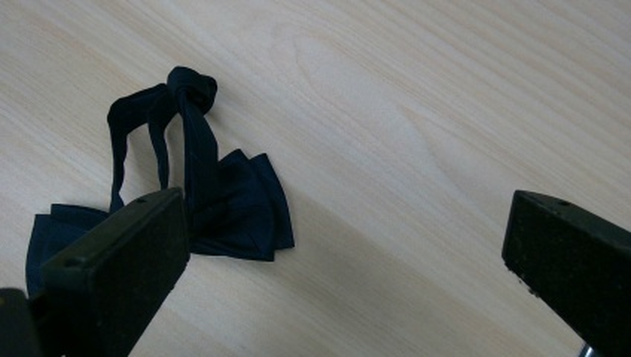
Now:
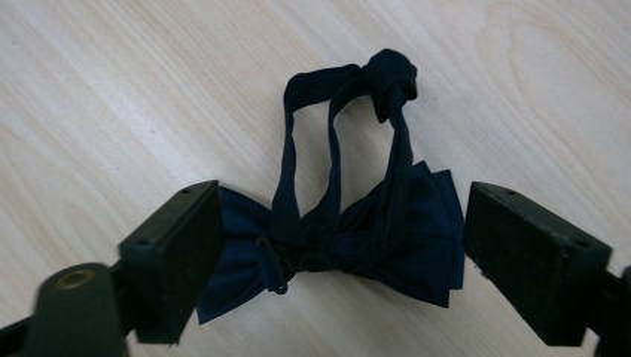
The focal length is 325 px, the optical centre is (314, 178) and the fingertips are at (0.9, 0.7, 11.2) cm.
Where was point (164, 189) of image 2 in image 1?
[16, 221]
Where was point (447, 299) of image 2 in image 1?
[273, 255]
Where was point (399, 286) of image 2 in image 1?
[232, 252]
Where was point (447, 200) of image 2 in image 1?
[263, 176]
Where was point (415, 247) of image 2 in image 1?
[241, 218]
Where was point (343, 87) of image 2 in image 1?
[155, 102]
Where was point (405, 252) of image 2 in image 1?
[233, 223]
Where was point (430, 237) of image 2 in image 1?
[252, 208]
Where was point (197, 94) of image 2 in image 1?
[39, 132]
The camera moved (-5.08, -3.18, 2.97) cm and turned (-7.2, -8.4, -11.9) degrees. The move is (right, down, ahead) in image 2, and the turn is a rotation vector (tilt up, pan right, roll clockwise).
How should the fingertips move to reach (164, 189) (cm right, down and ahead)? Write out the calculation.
In image 1: (16, 221)
Lens distortion: small
With the camera's turn undone = (16, 221) rotated by (7.2, 8.4, 11.9) degrees = (95, 127)
Shift in x = 95 − 164 = -69 px
Pixels from centre = 95 − 314 = -219 px
Depth = (focal length × move right − pixels from centre × move ahead) ÷ shift = (325 × (-5.08) − (-219) × 2.97) ÷ (-69) = (-1651 − (-650.43)) ÷ (-69) = -1000.57 ÷ (-69) = 14.5 cm
Right of the camera = (x − centre x) × depth ÷ focal length = (164 − 314) × 14.5 ÷ 325 = -6.7 cm
Down from the camera = (y − centre y) × depth ÷ focal length = (189 − 178) × 14.5 ÷ 325 = 0.5 cm
Offset = (right, down, depth) − fingertips = (-6.7, 0.5, 14.5) − (0.9, 0.7, 11.2) = (-7.6, -0.2, 3.3) cm
Would closing now pinch that exact spot? no
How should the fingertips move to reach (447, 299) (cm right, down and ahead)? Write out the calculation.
In image 1: (273, 255)
Lens distortion: small
With the camera's turn undone = (273, 255) rotated by (7.2, 8.4, 11.9) degrees = (311, 208)
Shift in x = 311 − 447 = -136 px
Pixels from centre = 311 − 314 = -3 px
Depth = (focal length × move right − pixels from centre × move ahead) ÷ shift = (325 × (-5.08) − (-3) × 2.97) ÷ (-136) = (-1651 − (-8.91)) ÷ (-136) = -1642.09 ÷ (-136) = 12.1 cm
Right of the camera = (x − centre x) × depth ÷ focal length = (447 − 314) × 12.1 ÷ 325 = 5.0 cm
Down from the camera = (y − centre y) × depth ÷ focal length = (299 − 178) × 12.1 ÷ 325 = 4.5 cm
Offset = (right, down, depth) − fingertips = (5.0, 4.5, 12.1) − (0.9, 0.7, 11.2) = (4.1, 3.8, 0.9) cm
Would closing now pinch that exact spot? no
